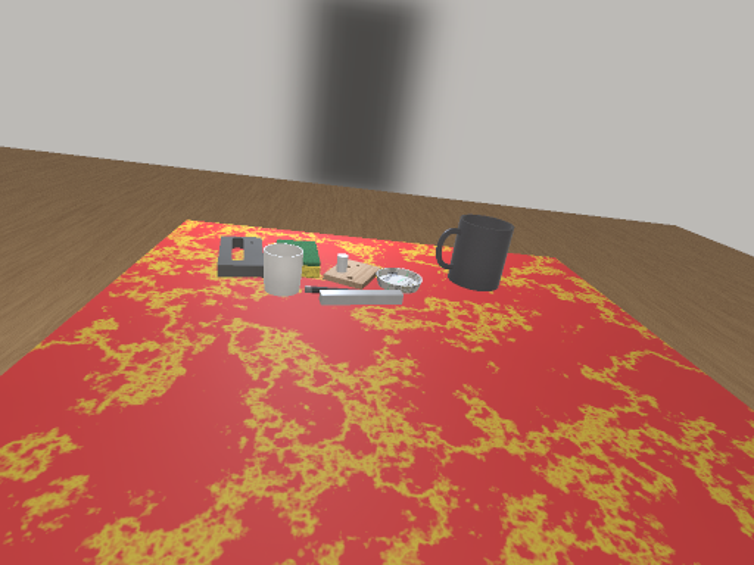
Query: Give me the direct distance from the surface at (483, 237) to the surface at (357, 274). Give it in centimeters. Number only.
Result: 21
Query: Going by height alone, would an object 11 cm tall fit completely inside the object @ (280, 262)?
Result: no
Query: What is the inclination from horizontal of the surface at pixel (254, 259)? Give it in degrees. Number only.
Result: 2
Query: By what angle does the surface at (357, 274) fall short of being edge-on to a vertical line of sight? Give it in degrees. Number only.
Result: 88
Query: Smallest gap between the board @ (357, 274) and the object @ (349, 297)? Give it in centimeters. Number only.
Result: 3
